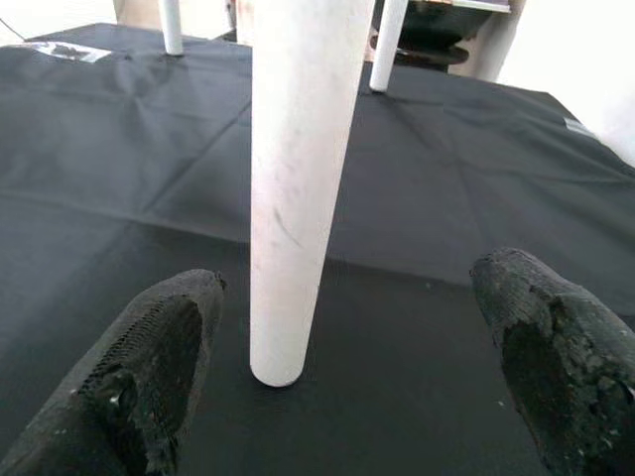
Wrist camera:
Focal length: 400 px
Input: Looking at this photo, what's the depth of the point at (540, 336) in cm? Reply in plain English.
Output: The depth is 7.3 cm.
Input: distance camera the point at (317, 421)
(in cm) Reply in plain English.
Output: 20.3 cm or so.
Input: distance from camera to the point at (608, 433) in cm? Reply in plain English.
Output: Roughly 6.1 cm from the viewpoint.
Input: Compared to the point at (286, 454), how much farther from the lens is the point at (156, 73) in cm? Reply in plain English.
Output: Around 42.1 cm deeper.
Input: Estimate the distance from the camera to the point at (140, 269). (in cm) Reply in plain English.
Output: 27.4 cm or so.
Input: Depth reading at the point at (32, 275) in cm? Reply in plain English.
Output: I'd say 25.7 cm.
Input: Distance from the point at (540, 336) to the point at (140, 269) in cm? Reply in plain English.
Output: Roughly 26.0 cm in a straight line.
